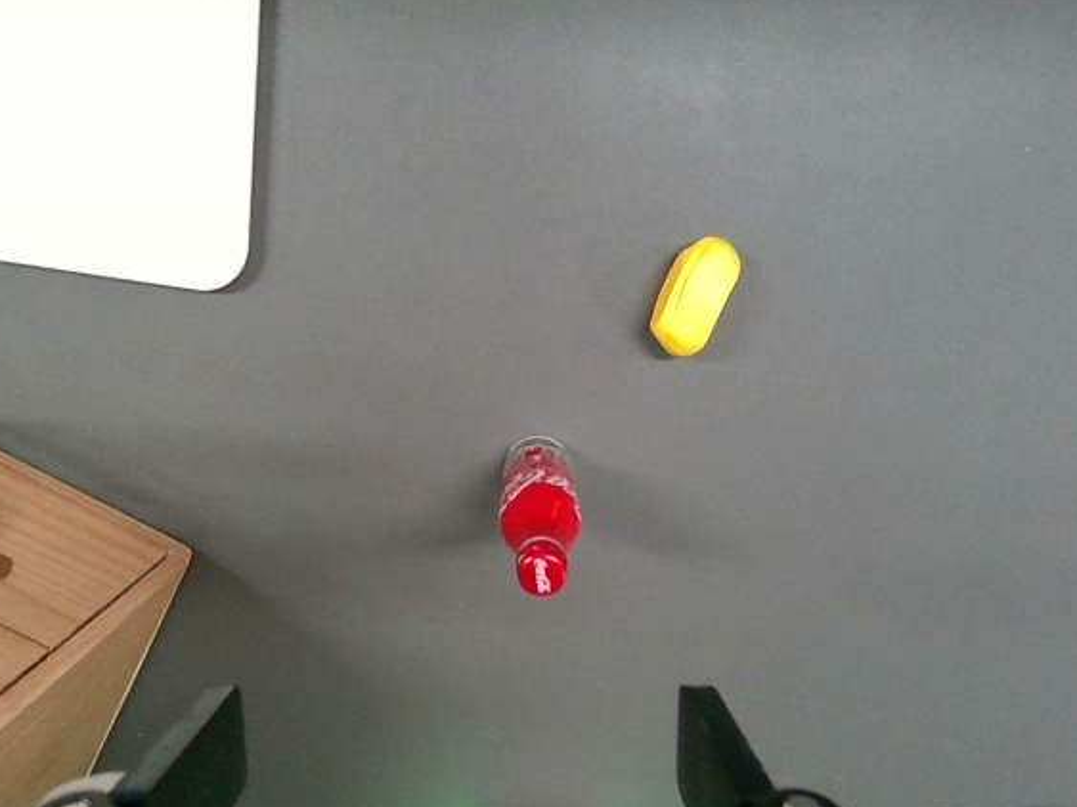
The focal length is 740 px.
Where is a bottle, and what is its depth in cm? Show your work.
Location: (538, 513)
Edge pixels: (500, 516), (580, 516)
Size in pixels = 580 - 500 = 80 px
Physical size ~ 4.9 cm
Depth = focal length * physical size / size in pixels = 740 * 4.9 / 80 = 45.3 cm
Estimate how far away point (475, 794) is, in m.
0.660
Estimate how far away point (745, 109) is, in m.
0.498
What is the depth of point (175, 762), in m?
0.111
